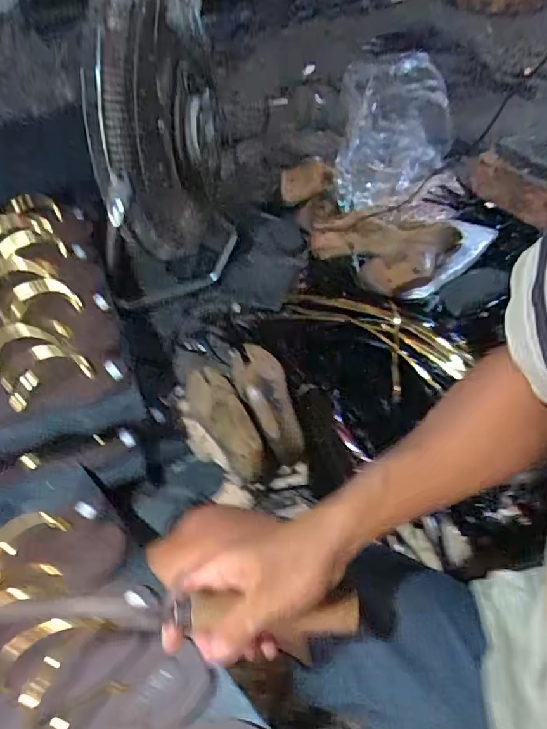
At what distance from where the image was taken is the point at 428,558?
62.3 cm

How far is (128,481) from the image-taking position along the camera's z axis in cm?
66.7

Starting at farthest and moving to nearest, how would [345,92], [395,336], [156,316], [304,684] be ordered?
[345,92], [156,316], [395,336], [304,684]

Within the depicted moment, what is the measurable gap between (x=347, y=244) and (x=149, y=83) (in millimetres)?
484

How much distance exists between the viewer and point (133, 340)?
907 mm

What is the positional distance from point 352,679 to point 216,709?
12.7 centimetres

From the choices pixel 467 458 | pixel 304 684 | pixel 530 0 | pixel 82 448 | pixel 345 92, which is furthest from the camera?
pixel 530 0

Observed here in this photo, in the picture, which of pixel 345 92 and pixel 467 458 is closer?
pixel 467 458

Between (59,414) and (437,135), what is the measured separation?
107.2cm

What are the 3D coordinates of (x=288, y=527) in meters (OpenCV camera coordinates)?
(0.010, 0.125, 0.347)

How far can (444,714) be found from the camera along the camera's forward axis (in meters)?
0.374

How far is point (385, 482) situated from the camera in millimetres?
355

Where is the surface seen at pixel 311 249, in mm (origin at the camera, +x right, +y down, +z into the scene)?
(72, -195, 1094)

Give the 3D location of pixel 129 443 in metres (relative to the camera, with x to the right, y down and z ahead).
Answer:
(-0.209, 0.128, 0.705)

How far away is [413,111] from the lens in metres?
1.260

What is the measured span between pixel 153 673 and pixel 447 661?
0.259 m

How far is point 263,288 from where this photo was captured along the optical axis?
107.3 centimetres

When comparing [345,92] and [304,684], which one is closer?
[304,684]

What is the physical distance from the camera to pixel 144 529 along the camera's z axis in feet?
1.821

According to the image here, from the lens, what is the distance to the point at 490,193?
0.657m

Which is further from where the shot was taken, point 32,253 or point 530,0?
point 530,0

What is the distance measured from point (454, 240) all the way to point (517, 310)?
61.8 centimetres

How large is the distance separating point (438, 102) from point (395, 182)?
0.713ft
